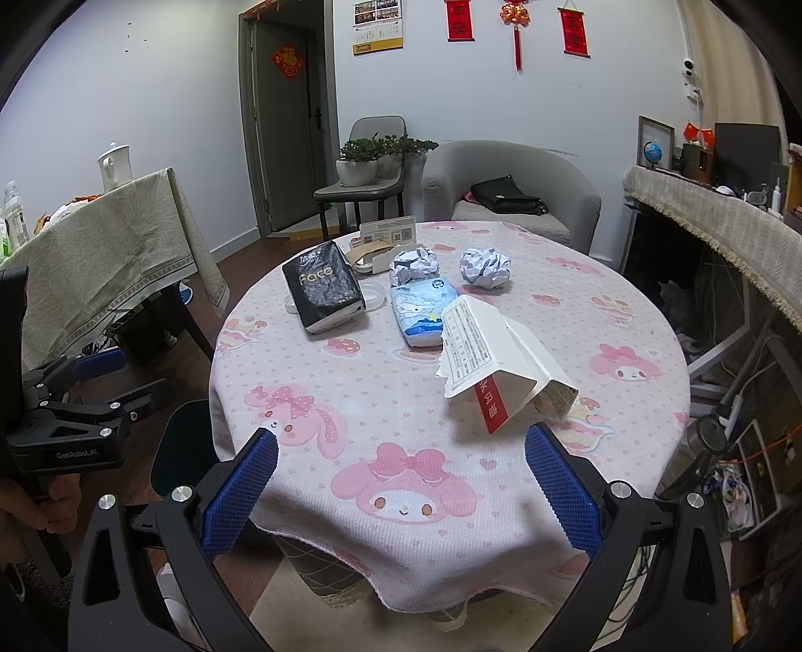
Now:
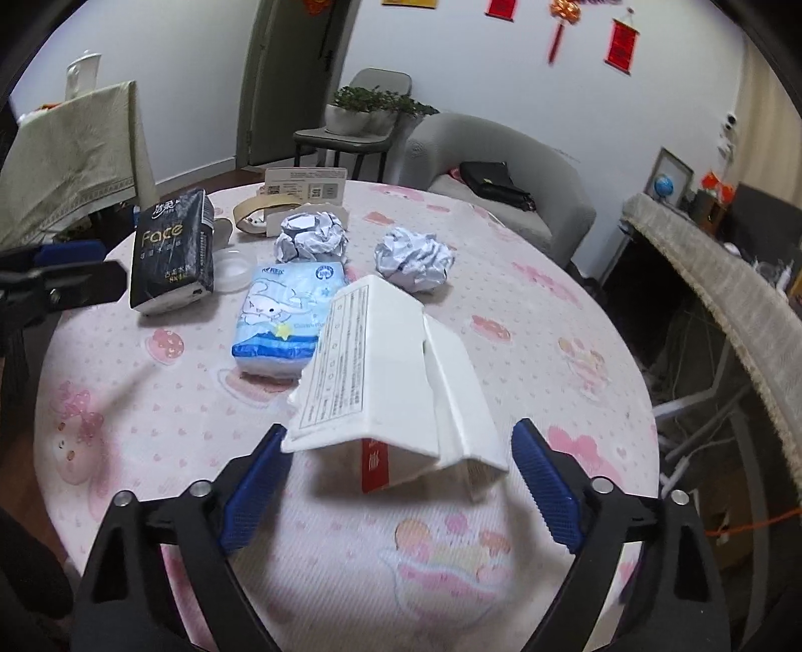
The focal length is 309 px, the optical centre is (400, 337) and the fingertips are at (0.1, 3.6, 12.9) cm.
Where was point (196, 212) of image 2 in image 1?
[337, 258]
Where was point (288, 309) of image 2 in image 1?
[427, 306]
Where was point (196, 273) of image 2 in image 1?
[358, 295]
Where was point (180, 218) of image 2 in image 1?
[327, 263]
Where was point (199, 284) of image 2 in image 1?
[361, 302]
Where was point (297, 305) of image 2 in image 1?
[431, 304]
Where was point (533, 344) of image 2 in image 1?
[576, 304]
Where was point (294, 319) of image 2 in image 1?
[436, 310]
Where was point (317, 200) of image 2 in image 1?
[401, 242]
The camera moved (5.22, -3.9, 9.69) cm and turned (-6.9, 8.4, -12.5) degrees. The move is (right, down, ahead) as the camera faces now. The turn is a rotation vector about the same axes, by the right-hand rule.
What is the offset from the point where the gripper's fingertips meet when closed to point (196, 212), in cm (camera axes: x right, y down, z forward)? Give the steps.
In image 1: (337, 258)
Lens distortion: too large to triangulate
Depth ≈ 14.4 cm
Right of the camera ≈ -12.2 cm
Down from the camera ≈ -7.5 cm
From the fingertips = (right, down, depth) - fingertips = (-12.2, -7.5, 14.4) - (0.1, 3.6, 12.9) = (-12.3, -11.1, 1.5) cm
Would closing now pinch that exact spot? no
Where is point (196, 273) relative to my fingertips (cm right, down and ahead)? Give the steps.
In image 1: (358, 295)
Lens distortion: too large to triangulate
Depth ≈ 13.7 cm
Right of the camera ≈ -11.0 cm
Down from the camera ≈ -3.5 cm
From the fingertips = (right, down, depth) - fingertips = (-11.0, -3.5, 13.7) - (0.1, 3.6, 12.9) = (-11.1, -7.1, 0.8) cm
Would closing now pinch that exact spot? no
